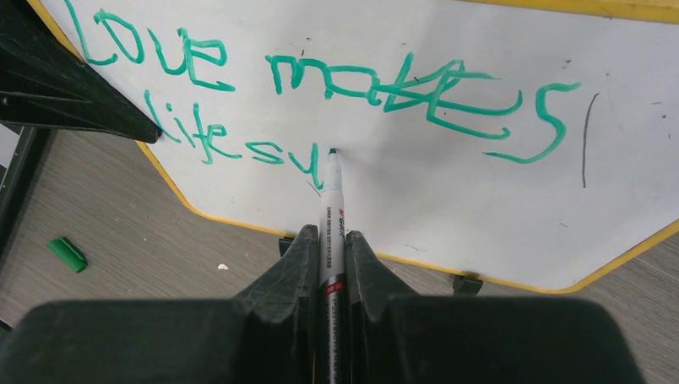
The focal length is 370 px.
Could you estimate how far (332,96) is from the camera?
160 mm

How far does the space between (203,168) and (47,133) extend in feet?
0.716

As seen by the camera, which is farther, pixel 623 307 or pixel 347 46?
pixel 623 307

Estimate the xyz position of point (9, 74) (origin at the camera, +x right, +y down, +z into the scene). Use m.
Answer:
(-0.161, -0.057, 0.178)

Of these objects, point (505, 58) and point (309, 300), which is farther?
point (505, 58)

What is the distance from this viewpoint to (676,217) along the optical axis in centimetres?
16.6

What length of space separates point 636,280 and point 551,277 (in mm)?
92

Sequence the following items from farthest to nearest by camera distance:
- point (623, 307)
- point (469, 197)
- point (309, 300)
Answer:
point (623, 307)
point (469, 197)
point (309, 300)

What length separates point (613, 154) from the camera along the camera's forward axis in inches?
5.71

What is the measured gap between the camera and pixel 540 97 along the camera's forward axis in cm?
13.2

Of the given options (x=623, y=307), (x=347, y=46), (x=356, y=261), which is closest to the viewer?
(x=356, y=261)

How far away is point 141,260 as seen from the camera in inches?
13.74

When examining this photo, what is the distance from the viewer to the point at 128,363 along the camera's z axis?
1.21 inches

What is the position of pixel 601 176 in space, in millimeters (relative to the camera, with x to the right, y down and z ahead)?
(114, -7, 157)

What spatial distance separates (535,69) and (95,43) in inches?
7.46

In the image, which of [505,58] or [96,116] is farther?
[96,116]

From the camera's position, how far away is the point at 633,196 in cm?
16.1

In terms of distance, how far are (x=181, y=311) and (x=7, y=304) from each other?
498mm

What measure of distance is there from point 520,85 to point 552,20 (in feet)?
0.083

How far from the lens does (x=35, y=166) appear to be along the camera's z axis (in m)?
0.353

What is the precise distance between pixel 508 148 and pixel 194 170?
194 mm

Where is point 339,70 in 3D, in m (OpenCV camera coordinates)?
(0.000, -0.049, 0.147)

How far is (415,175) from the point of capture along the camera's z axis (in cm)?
19.1
